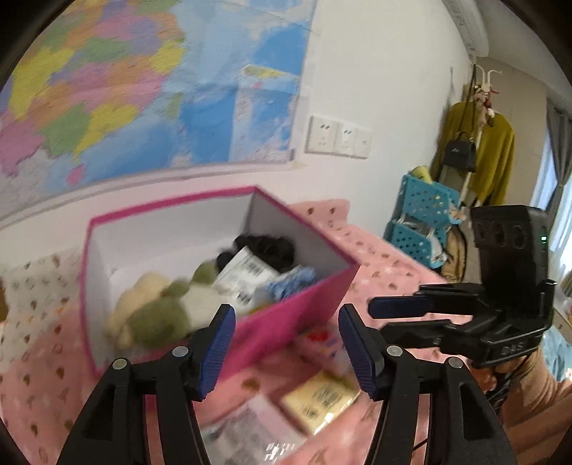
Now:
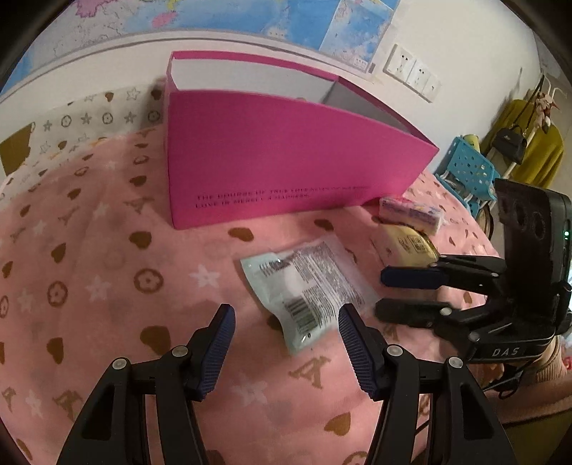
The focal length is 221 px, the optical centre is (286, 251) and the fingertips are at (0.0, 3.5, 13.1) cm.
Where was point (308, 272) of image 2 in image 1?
[236, 439]
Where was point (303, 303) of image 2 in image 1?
[234, 462]
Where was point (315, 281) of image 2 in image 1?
[242, 445]
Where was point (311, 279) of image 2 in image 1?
[239, 444]
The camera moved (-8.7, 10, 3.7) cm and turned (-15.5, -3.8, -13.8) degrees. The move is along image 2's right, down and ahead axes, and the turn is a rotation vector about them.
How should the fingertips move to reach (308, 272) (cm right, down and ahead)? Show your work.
In image 1: (236, 439)
Lens distortion: too large to triangulate
Depth ≈ 15.3 cm
Right of the camera = (x - centre x) * depth / focal length = (308 - 286) * 15.3 / 221 = 1.5 cm
Down from the camera = (y - centre y) * depth / focal length = (272 - 251) * 15.3 / 221 = 1.5 cm
From the fingertips = (right, down, depth) - fingertips = (1.5, 1.5, 15.3) - (0.0, 3.5, 13.1) = (1.5, -2.0, 2.2) cm
Between the fingers? no
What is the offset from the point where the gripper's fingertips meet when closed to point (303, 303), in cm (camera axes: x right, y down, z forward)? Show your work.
In image 1: (234, 462)
Lens distortion: too large to triangulate
Depth ≈ 13.5 cm
Right of the camera = (x - centre x) * depth / focal length = (303 - 286) * 13.5 / 221 = 1.0 cm
Down from the camera = (y - centre y) * depth / focal length = (303 - 251) * 13.5 / 221 = 3.2 cm
From the fingertips = (right, down, depth) - fingertips = (1.0, 3.2, 13.5) - (0.0, 3.5, 13.1) = (1.0, -0.3, 0.4) cm
Between the fingers? yes
